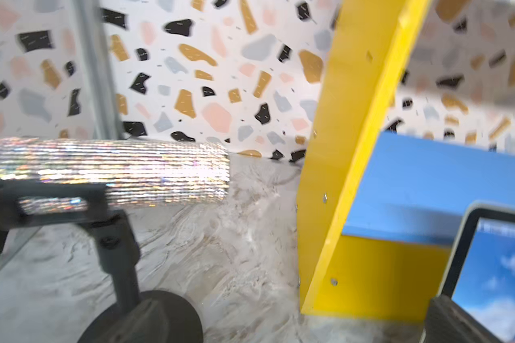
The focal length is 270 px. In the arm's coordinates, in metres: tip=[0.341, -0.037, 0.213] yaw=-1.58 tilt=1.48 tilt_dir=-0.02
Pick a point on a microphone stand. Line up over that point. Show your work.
Microphone stand: pixel (118, 254)
Spot straight below the gripper: below the image
Gap right in the image ≈ -0.108 m
Gap up in the image ≈ 0.065 m
Image right, in the arm's axes = (cos(yaw), sin(yaw)) = (cos(-1.58), sin(-1.58)) = (-0.009, -1.000)
Image up, in the arm's axes = (-sin(yaw), cos(yaw)) = (1.000, -0.009)
Move = gap right × image right + gap up × image up = -0.108 × (-0.009, -1.000) + 0.065 × (1.000, -0.009) = (0.066, 0.107) m
Target = tip + move = (0.341, -0.037) + (0.066, 0.107) = (0.407, 0.070) m
Distance to move = √(0.066² + 0.107²) = 0.126 m
Lined up already (within 0.02 m)? 0.126 ≥ 0.02, so no
